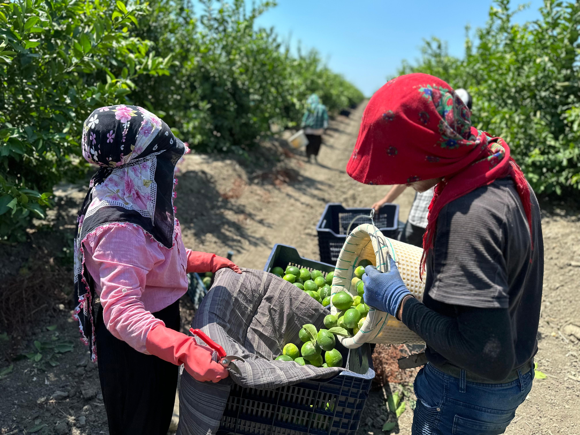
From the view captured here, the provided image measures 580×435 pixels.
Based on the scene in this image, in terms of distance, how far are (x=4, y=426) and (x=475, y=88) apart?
25.4 feet

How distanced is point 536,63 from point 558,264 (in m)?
3.07

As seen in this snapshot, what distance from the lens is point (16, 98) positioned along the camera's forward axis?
309 centimetres

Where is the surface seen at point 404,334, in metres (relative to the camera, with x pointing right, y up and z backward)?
(0.55, -0.56, -1.92)

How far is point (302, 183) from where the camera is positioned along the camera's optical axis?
30.5 feet

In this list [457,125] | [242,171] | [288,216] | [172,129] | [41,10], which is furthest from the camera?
[242,171]

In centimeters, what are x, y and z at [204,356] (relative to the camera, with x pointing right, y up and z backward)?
(-34, -55, -160)

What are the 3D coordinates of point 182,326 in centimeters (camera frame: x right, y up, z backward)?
(-97, -99, -364)

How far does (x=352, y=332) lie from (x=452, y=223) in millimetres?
1169

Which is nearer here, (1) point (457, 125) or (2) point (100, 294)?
(1) point (457, 125)

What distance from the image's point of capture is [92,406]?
275 cm

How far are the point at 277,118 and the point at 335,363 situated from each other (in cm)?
905

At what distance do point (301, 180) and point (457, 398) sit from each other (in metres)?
8.16

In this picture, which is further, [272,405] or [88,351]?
[88,351]

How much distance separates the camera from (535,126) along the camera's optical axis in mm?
5914

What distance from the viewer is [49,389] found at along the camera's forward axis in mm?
2818

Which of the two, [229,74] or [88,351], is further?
[229,74]

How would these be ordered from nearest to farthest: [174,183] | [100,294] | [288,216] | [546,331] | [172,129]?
[100,294], [174,183], [546,331], [172,129], [288,216]

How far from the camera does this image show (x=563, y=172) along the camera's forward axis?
568 cm

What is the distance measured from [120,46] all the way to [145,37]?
3.10 metres

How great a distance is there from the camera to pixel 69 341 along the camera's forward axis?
3236 millimetres

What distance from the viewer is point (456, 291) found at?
118 centimetres

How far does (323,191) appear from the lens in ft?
29.2
